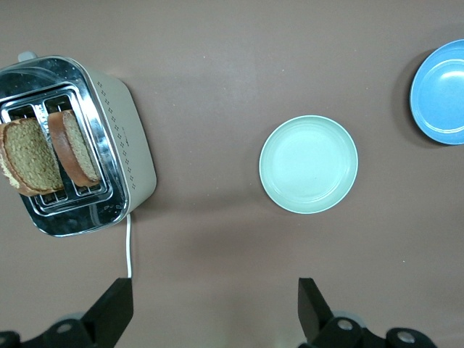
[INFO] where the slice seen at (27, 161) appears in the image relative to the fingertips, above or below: Above.
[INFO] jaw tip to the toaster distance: 14.7 inches.
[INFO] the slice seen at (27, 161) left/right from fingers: 10.5 inches left.
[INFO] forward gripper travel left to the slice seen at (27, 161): 8.5 inches.
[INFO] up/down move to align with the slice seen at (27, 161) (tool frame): 2.6 inches up.
